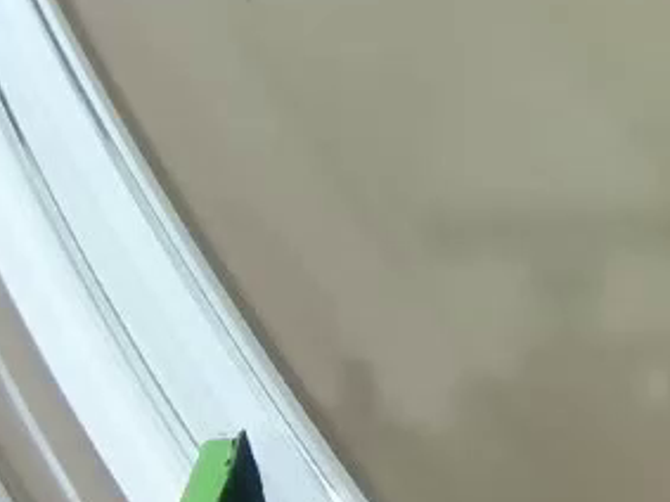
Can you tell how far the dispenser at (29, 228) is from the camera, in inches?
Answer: 11.2 inches
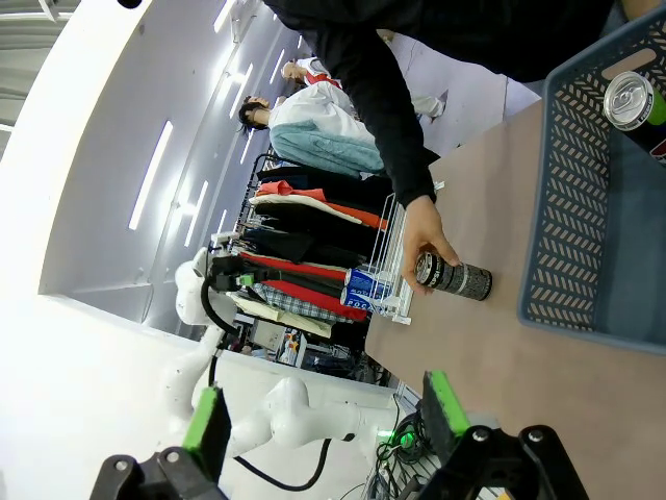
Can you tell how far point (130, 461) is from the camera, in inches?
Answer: 3.0 inches
